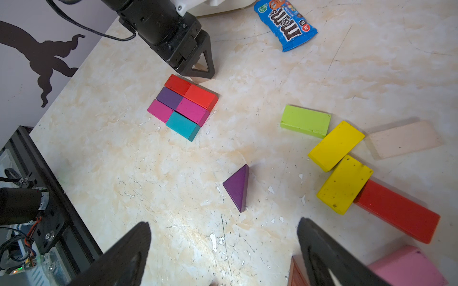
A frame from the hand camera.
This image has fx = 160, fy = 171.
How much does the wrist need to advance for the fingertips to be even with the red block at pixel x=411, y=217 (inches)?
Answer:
2.0
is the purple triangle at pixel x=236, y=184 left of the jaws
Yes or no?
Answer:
No
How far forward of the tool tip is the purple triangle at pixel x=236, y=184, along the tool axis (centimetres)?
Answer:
10.2
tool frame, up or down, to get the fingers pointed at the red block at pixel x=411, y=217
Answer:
down
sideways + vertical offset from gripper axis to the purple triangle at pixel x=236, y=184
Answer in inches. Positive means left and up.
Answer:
-0.6, -2.3
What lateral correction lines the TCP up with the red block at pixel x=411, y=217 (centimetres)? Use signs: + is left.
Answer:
-19.0
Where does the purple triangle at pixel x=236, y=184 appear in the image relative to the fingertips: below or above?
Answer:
Above
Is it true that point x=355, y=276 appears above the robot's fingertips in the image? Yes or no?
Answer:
No
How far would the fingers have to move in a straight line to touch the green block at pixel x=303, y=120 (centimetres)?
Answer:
18.7
